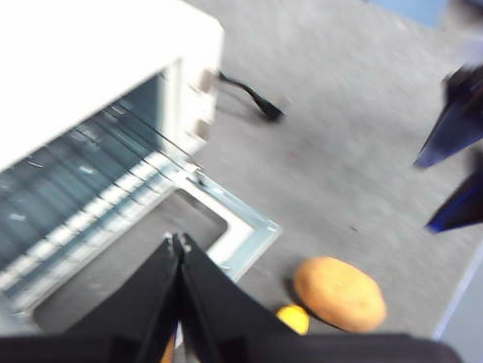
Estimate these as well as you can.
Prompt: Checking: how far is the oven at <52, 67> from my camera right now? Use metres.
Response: Approx. 0.430 metres.

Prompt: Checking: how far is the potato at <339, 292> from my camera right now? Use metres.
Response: Approx. 0.453 metres.

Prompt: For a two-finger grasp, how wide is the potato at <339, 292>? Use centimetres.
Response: Approx. 6.5 centimetres.

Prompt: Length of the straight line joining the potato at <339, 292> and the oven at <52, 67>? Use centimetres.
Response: Approx. 35.9 centimetres.

